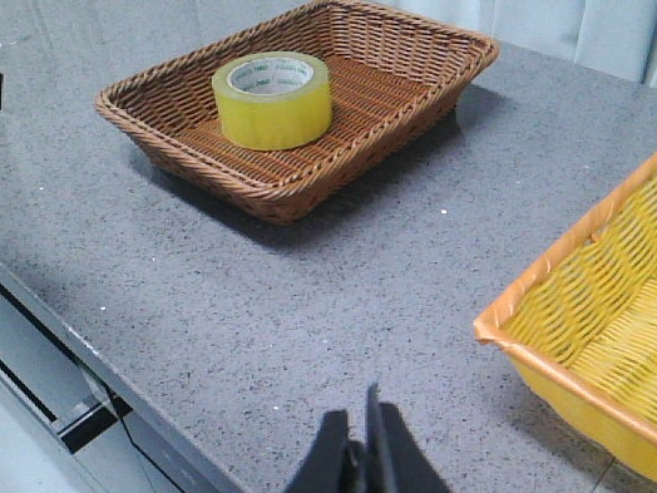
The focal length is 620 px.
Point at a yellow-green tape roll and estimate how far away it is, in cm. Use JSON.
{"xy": [295, 80], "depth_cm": 61.7}
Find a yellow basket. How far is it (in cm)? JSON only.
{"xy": [614, 325], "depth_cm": 42.1}
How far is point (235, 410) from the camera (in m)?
0.392
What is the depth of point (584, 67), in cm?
73.5
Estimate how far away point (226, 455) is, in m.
0.369
